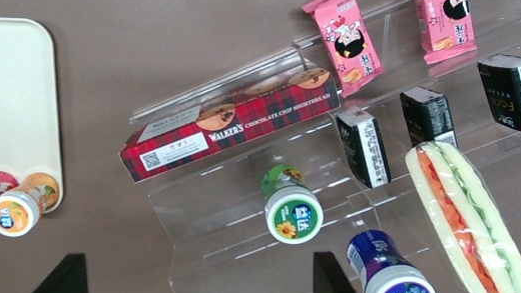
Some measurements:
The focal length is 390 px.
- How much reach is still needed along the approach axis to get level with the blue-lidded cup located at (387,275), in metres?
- approx. 0.159 metres
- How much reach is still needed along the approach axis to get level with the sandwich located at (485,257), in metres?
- approx. 0.153 metres
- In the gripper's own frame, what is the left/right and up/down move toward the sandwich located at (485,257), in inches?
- 8.7 inches to the right / 3.0 inches down
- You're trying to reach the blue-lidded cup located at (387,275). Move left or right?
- right
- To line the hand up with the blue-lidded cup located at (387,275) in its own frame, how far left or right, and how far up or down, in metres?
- 0.144 metres to the right / 0.097 metres down
